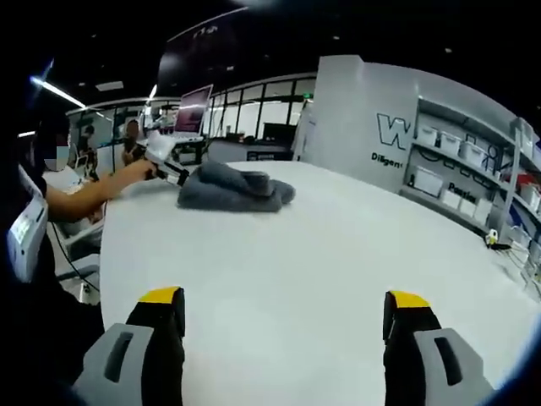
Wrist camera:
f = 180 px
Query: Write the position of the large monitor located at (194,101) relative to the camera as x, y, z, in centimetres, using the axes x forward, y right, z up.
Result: [66.2, -40.9, 51.8]
